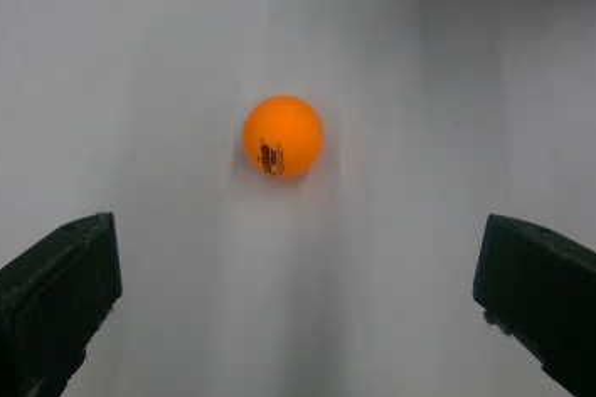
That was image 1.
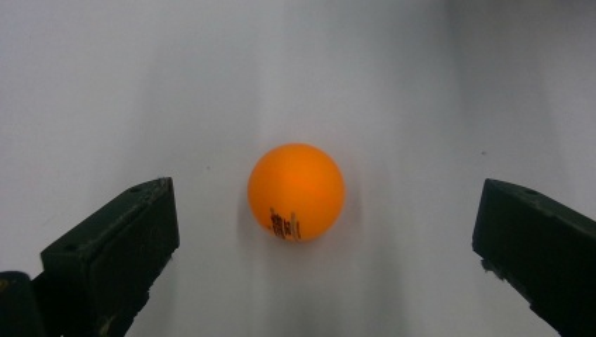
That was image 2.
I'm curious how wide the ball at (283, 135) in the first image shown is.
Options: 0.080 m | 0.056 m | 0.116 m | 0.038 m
0.038 m

